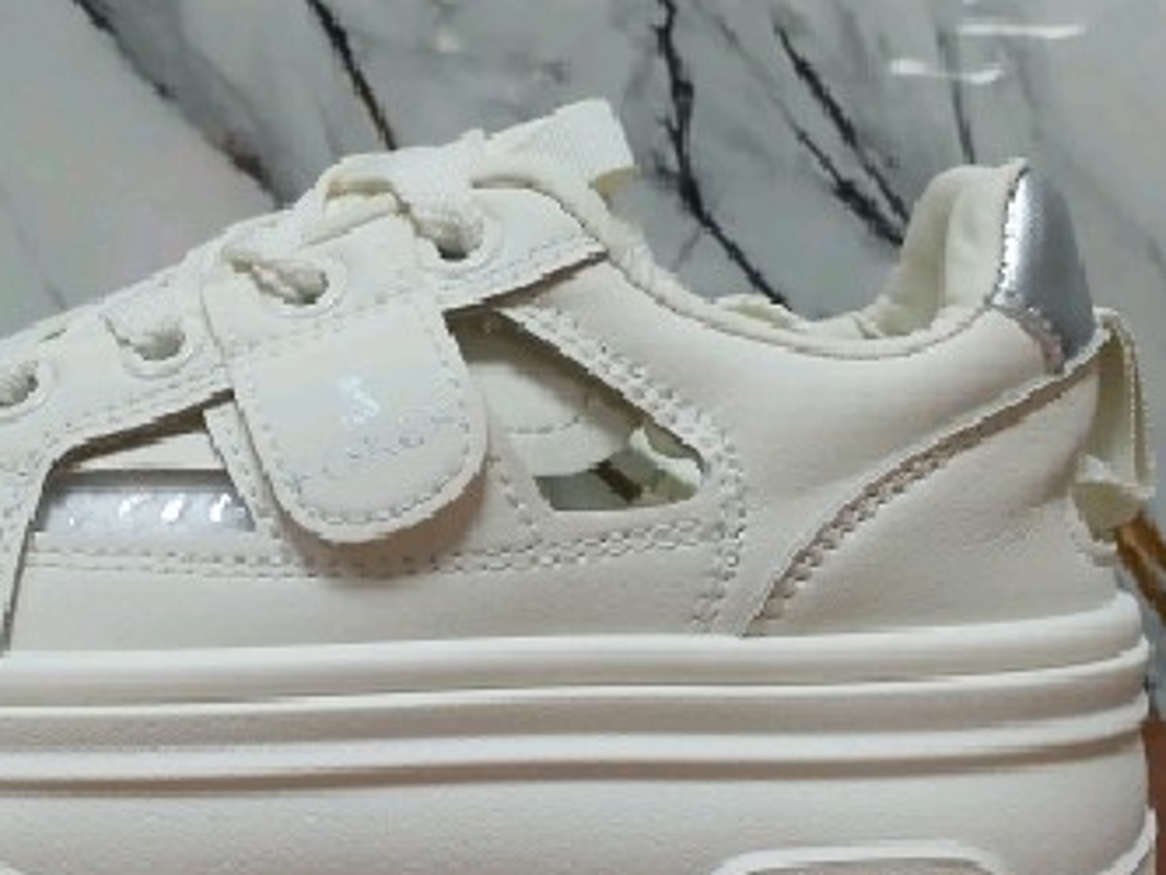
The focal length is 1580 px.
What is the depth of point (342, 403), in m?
0.217
